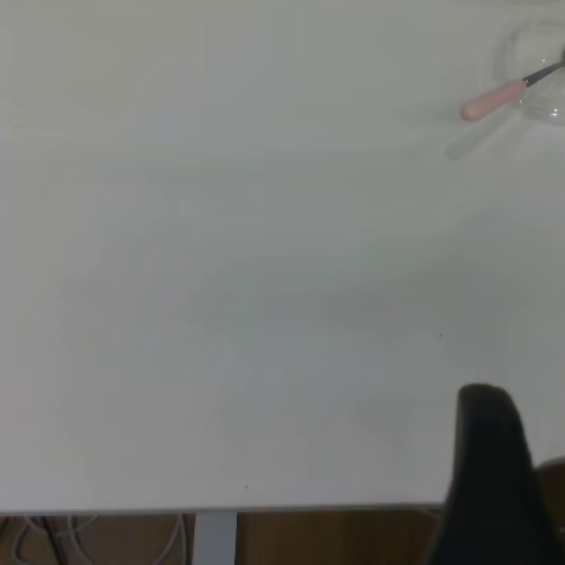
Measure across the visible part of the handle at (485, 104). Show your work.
Real size: about 5.3 cm
Edges: (462, 116), (527, 84)
Size in the image = sqrt((527 - 462)^2 + (116 - 84)^2) = 72 px
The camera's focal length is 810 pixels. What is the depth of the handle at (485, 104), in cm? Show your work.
Distance from the camera = focal length * real size / size in the image = 810 * 5.3 / 72 = 59.6 cm
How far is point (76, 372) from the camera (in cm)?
49.1
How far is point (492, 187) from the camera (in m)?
0.540
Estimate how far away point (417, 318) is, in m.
0.501
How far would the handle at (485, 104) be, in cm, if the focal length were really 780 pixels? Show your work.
Distance from the camera = focal length * real size / size in the image = 780 * 5.3 / 72 = 57.4 cm
